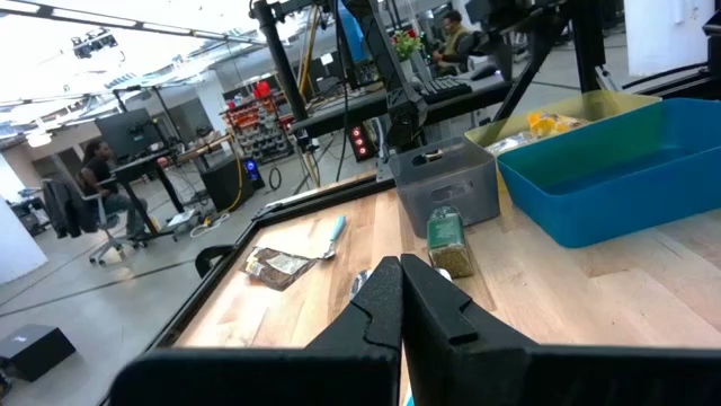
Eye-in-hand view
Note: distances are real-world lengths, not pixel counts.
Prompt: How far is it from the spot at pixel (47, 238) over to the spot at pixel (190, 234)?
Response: Taking depth into account, the spot at pixel (47, 238) and the spot at pixel (190, 234) are 3.04 meters apart.

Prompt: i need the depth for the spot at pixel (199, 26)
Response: Seen from the camera, the spot at pixel (199, 26) lies at a depth of 4.55 meters.

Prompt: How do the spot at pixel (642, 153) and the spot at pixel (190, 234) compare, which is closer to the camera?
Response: Comparing the spot at pixel (642, 153) with the spot at pixel (190, 234), the nearer to the camera is the spot at pixel (642, 153).

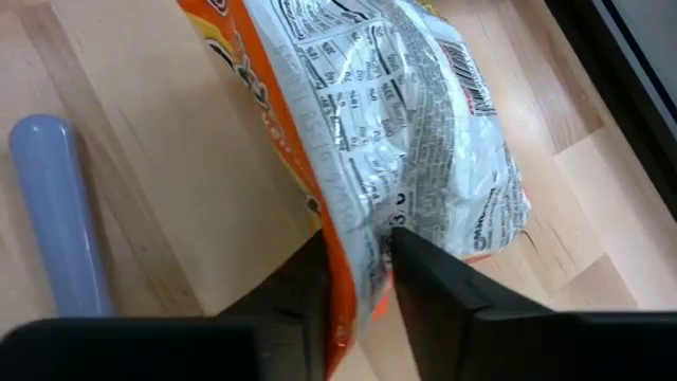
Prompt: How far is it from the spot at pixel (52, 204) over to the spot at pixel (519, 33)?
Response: Taking depth into account, the spot at pixel (52, 204) and the spot at pixel (519, 33) are 0.23 meters apart.

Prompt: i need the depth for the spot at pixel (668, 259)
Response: Seen from the camera, the spot at pixel (668, 259) lies at a depth of 0.18 meters.

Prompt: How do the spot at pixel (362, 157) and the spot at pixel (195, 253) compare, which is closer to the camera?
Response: Comparing the spot at pixel (362, 157) with the spot at pixel (195, 253), the nearer to the camera is the spot at pixel (362, 157).

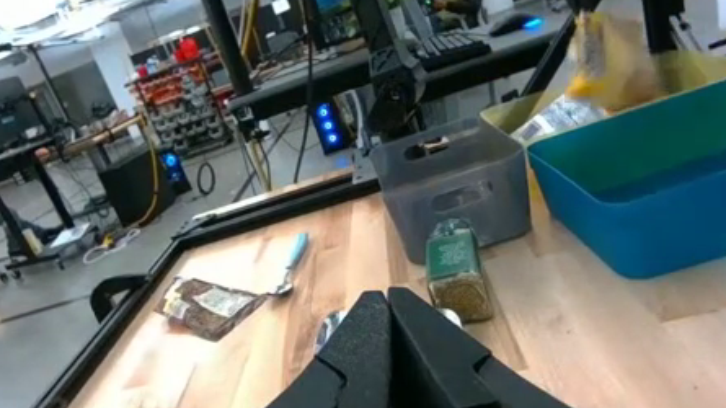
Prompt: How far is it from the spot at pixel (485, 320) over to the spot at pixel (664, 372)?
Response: Taking depth into account, the spot at pixel (485, 320) and the spot at pixel (664, 372) are 0.13 meters apart.

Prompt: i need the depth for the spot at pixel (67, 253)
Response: Seen from the camera, the spot at pixel (67, 253) lies at a depth of 4.02 meters.

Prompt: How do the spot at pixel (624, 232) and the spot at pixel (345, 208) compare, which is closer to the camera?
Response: Comparing the spot at pixel (624, 232) with the spot at pixel (345, 208), the nearer to the camera is the spot at pixel (624, 232).

